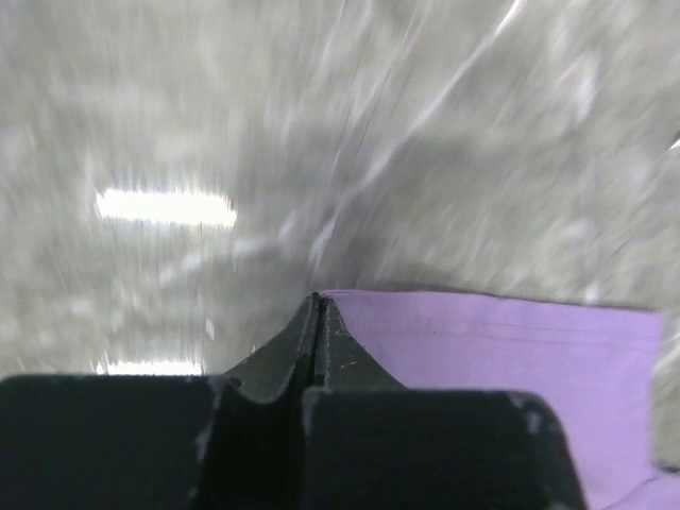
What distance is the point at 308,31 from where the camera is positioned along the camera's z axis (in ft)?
0.555

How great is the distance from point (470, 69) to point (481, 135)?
2.9 centimetres

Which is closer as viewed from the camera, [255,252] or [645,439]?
[255,252]

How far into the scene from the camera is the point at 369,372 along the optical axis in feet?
0.271

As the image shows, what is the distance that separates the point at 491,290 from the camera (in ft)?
0.652

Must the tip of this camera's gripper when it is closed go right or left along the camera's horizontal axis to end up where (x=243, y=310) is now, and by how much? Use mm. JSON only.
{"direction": "left", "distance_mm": 35}

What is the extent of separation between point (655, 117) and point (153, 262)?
24.5 cm

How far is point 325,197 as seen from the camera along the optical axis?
0.179 meters

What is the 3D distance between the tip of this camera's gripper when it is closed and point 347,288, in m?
0.038

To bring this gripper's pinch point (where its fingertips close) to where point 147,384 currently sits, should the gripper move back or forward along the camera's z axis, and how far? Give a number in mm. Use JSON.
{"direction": "back", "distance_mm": 116}

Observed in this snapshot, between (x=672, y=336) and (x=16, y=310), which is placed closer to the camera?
(x=16, y=310)

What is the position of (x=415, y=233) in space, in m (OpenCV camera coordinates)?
(0.035, -0.011, 0.188)

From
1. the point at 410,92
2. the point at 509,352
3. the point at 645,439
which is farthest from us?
the point at 645,439

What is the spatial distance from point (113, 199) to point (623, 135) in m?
0.234

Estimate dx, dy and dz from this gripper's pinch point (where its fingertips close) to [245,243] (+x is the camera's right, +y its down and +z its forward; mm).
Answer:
(-33, -24, 26)

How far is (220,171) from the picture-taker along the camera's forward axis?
170 mm

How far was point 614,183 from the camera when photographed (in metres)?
0.203

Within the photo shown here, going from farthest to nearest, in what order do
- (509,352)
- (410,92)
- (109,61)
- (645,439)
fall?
(645,439) → (509,352) → (410,92) → (109,61)

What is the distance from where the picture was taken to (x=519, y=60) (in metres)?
0.186

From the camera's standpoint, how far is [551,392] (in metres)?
0.212

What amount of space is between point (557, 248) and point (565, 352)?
0.055 meters

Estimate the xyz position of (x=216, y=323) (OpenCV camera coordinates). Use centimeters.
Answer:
(-5.2, 2.8, 17.8)

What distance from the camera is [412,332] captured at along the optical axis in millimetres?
195

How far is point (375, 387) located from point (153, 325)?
12.9 centimetres

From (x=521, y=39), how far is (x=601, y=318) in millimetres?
142

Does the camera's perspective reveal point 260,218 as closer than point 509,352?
Yes

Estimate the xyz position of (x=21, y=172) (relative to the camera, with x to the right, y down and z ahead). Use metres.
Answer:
(-0.121, -0.033, 0.158)
